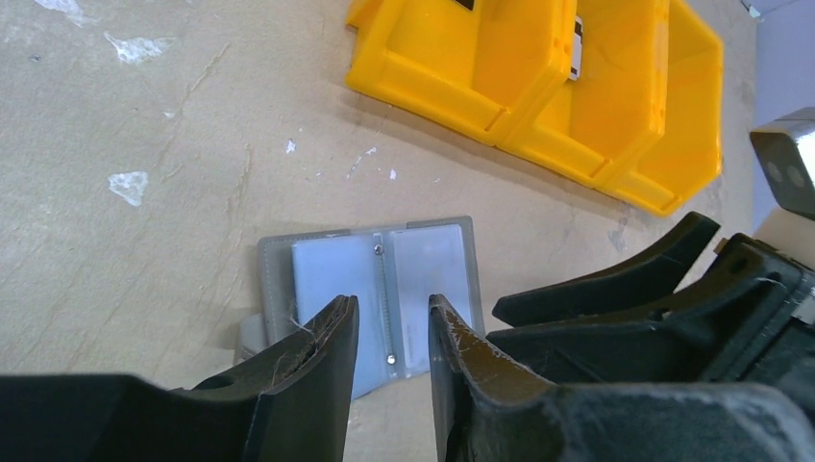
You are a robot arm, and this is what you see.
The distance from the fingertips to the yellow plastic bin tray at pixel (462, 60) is 24.1cm.
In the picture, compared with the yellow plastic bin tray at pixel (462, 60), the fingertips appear lower.
